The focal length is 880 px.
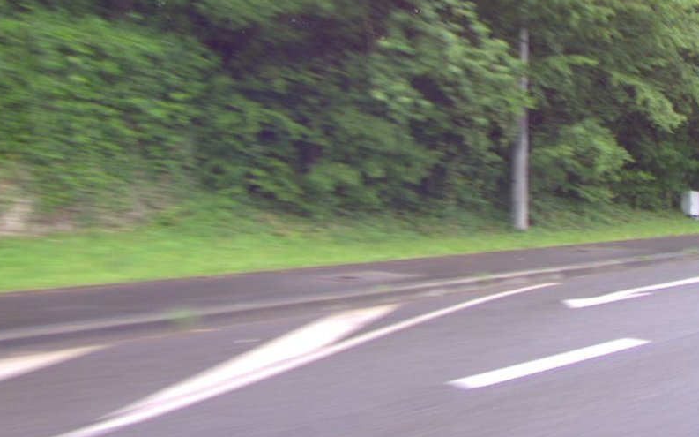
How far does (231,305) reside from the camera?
373 inches

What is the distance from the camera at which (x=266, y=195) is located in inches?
725

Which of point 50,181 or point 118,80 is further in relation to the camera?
point 118,80

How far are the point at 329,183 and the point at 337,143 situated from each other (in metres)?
1.53

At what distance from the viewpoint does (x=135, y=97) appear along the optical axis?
654 inches

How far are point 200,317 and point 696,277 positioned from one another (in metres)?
8.84

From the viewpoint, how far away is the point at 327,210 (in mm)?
19022

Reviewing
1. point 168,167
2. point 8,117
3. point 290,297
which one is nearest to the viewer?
point 290,297

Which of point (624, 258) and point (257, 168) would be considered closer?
point (624, 258)

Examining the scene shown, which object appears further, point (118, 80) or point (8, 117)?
point (118, 80)

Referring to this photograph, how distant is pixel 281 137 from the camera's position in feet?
62.3

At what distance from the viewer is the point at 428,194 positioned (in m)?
21.9

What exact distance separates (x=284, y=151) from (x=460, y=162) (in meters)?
4.78

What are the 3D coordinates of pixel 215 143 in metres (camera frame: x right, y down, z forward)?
(-2.84, -1.51, 18.18)

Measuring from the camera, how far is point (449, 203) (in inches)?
861

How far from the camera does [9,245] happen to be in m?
13.4

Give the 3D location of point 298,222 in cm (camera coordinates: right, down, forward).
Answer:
(-108, 9, 1812)

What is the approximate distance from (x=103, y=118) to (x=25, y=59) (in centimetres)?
191

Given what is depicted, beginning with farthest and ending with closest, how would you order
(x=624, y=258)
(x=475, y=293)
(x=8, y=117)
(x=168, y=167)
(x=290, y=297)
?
(x=168, y=167)
(x=624, y=258)
(x=8, y=117)
(x=475, y=293)
(x=290, y=297)

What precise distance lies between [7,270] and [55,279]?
2.74 ft

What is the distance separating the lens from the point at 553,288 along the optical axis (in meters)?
12.7

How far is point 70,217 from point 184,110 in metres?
3.30

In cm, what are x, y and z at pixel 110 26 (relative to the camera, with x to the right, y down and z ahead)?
(-494, -382, 1756)
